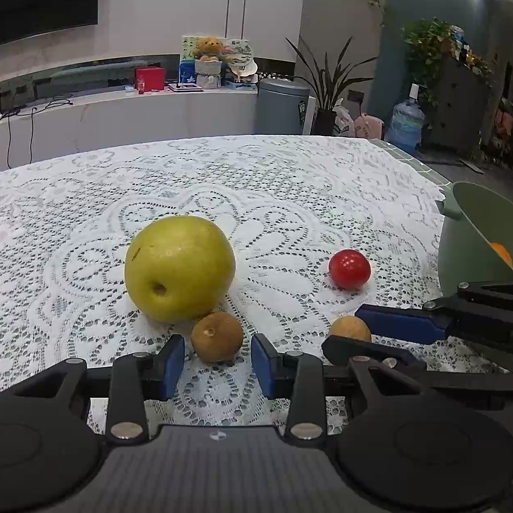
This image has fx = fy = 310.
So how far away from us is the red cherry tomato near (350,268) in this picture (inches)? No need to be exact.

That's 8 inches.

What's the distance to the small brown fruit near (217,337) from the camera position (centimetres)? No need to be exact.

It's about 15 centimetres away.

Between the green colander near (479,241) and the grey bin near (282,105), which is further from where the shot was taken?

The grey bin, by depth.

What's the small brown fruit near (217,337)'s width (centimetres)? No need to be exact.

About 3 centimetres across.

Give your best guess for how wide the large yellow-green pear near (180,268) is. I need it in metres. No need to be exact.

About 0.06 metres.

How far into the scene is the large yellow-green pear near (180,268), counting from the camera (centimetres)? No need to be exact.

It's about 15 centimetres away.

